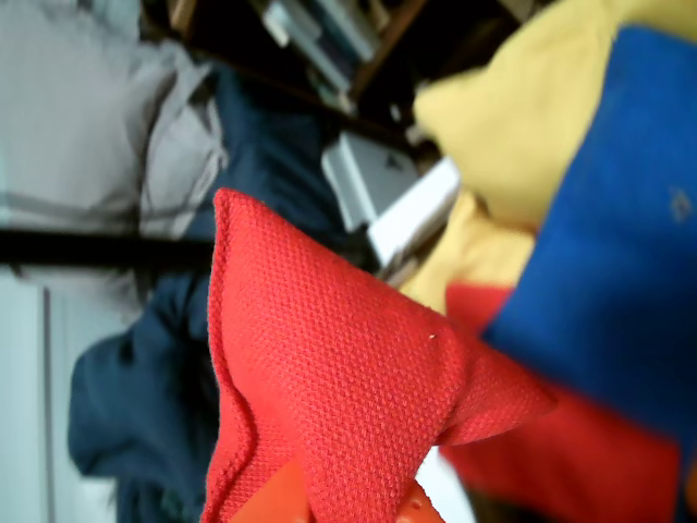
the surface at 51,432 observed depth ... 91.3 centimetres.
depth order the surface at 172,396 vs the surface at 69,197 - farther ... The surface at 69,197.
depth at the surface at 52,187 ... 70.8 centimetres.
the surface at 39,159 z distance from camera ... 68.9 centimetres.
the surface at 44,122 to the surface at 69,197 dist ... 13.9 centimetres.
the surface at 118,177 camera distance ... 74.5 centimetres.
